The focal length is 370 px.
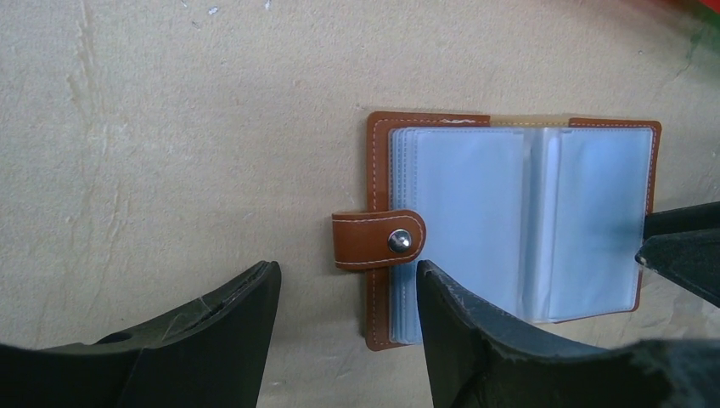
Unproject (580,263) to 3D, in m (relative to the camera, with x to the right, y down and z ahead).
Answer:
(0.105, 0.028, 0.178)

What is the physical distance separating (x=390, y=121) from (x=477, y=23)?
61mm

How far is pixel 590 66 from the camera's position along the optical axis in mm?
178

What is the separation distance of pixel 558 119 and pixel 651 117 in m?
0.060

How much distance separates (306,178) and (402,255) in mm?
50

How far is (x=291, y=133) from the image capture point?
14.7 cm

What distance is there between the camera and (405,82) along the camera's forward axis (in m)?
0.155

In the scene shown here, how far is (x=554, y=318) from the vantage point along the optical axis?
0.179m

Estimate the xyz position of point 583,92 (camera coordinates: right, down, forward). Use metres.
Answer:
(0.108, -0.057, 0.179)

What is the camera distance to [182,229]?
141 millimetres

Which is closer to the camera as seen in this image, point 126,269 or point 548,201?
point 126,269

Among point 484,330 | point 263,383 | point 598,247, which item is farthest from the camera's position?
point 598,247

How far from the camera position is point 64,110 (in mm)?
126

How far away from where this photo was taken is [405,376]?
177mm

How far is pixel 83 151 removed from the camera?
0.423 feet

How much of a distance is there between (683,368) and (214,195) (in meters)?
0.142

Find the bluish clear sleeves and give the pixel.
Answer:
(475, 220)

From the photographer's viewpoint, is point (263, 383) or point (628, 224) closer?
point (263, 383)
